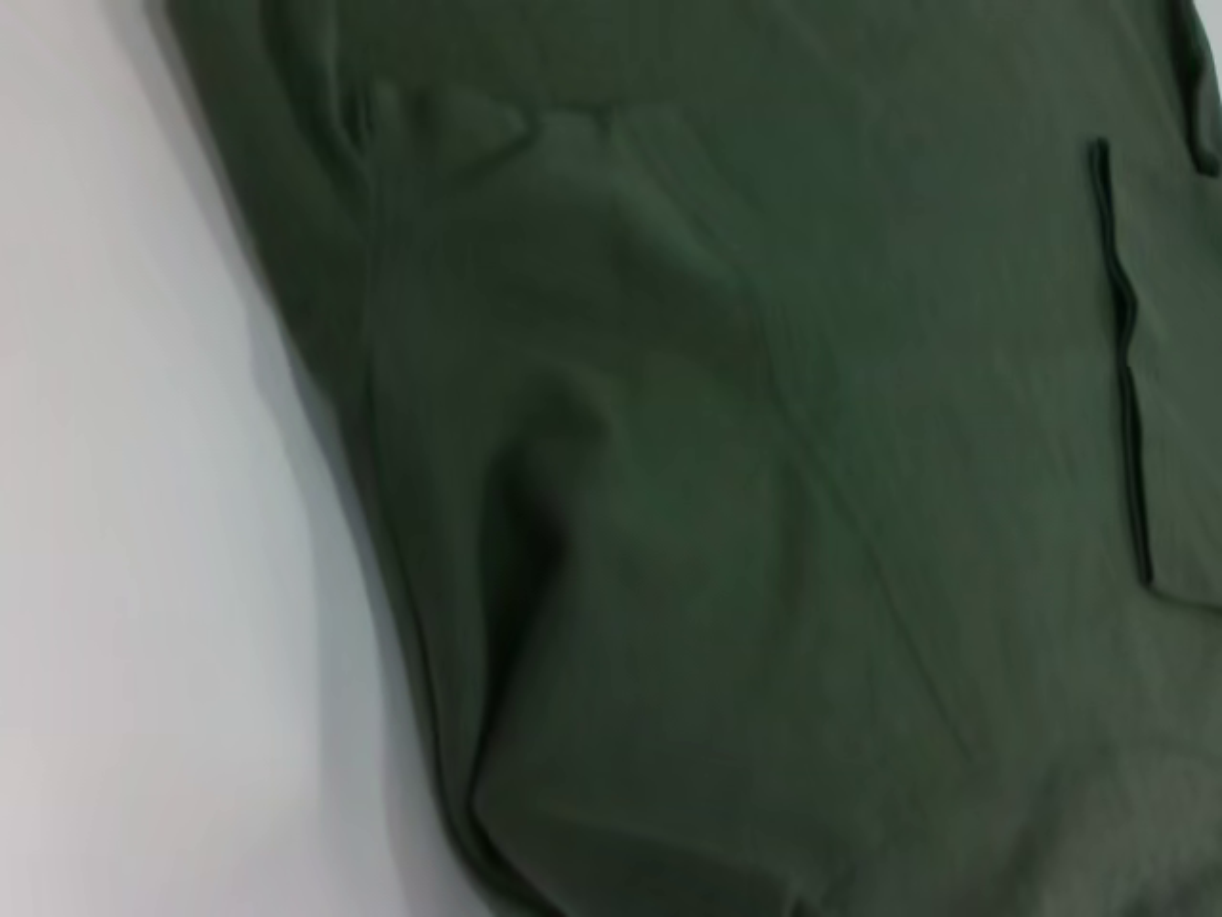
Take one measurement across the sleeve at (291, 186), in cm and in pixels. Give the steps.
Physical size ≈ 2.6 cm
Edge pixels: (240, 205), (364, 161)
Size in pixels = √((364 - 240)² + (205 - 161)²) = 132 px
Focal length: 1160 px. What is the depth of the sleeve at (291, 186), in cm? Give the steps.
Distance from the camera = focal length · physical size / size in pixels = 1160 · 2.6 / 132 = 22.8 cm
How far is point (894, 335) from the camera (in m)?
0.320
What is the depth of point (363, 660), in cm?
20.3
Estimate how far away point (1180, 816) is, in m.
0.330
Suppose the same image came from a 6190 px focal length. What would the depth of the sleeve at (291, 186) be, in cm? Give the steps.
Distance from the camera = focal length · physical size / size in pixels = 6190 · 2.6 / 132 = 121.9 cm
